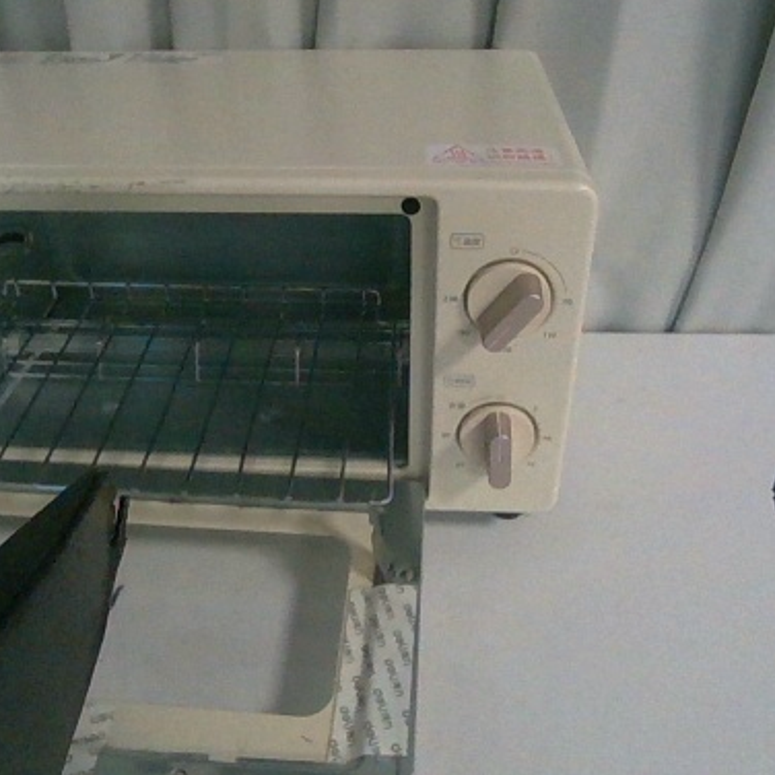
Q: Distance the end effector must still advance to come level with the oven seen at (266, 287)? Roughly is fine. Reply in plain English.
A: Along the tool axis, the oven seen at (266, 287) sits beyond the tool tip by 0.39 meters.
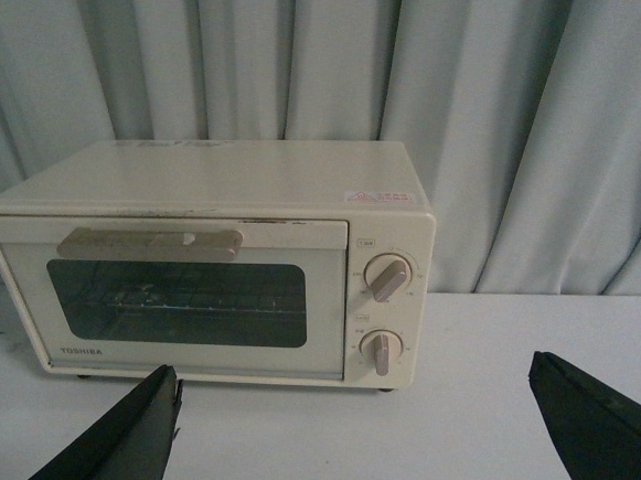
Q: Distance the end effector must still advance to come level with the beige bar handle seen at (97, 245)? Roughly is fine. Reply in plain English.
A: Along the tool axis, the beige bar handle seen at (97, 245) sits beyond the tool tip by 0.21 meters.
